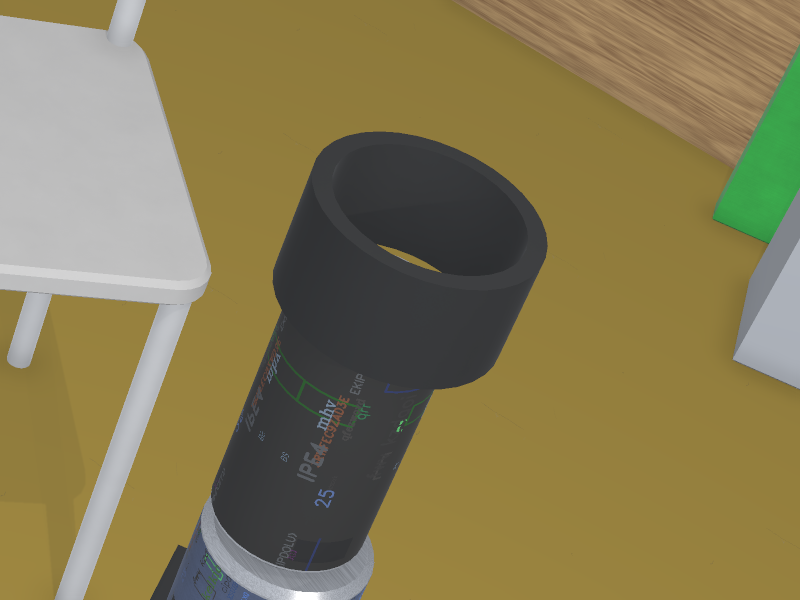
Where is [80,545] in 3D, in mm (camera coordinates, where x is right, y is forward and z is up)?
(-327, 2349, -251)

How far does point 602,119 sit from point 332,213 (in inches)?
110.05

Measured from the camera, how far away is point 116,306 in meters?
2.82

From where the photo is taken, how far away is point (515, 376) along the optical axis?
9.797ft

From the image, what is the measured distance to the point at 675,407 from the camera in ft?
10.01

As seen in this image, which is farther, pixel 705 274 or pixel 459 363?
pixel 705 274

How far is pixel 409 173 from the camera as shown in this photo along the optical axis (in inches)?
34.43

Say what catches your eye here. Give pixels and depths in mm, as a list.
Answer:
- can [311,457]: 877 mm

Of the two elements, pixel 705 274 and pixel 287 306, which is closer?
pixel 287 306

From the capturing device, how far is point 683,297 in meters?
3.27

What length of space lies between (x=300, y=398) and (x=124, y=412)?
4.595 feet

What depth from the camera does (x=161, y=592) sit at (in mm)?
1140

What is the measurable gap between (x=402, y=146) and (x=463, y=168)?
25mm

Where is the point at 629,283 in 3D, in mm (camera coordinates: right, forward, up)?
(325, 3246, 23)

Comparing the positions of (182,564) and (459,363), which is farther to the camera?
(182,564)

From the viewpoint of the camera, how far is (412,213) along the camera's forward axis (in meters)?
0.89

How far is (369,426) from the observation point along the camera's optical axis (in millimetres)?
867

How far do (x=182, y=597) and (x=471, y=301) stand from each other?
21.0cm
